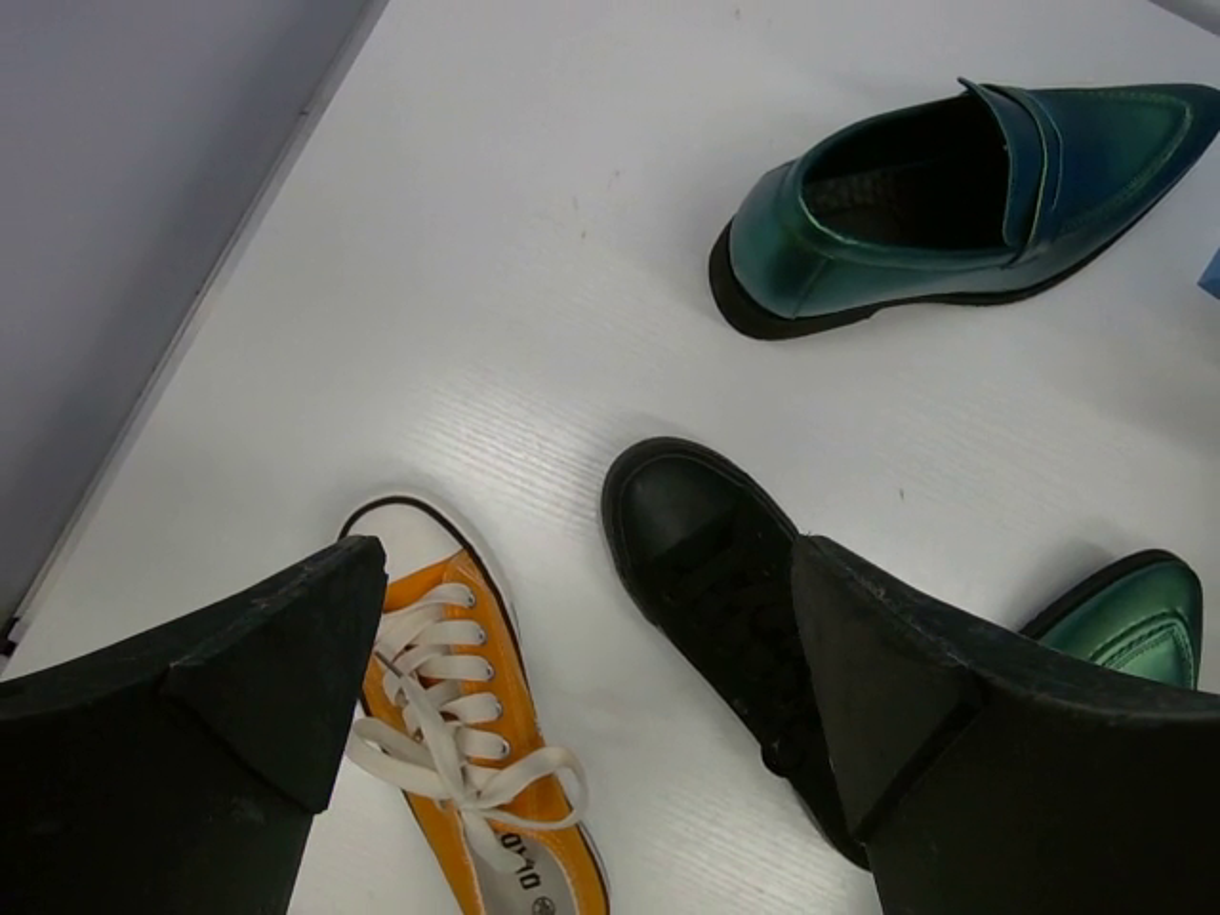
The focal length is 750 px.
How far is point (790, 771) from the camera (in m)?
0.354
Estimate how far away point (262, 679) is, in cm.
9.8
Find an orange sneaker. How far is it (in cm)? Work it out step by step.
Pixel: (450, 734)
Endpoints: (358, 763), (528, 692)
Apparent span = sqrt((528 - 358)**2 + (763 - 692)**2) = 184 px
Real span ~ 7.9 cm
Depth = focal length * real span / apparent span = 750 * 7.9 / 184 = 32.2 cm
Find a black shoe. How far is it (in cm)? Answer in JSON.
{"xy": [700, 542], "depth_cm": 35.5}
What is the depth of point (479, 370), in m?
0.405
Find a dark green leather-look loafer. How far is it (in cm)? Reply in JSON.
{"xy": [976, 199], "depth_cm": 37.1}
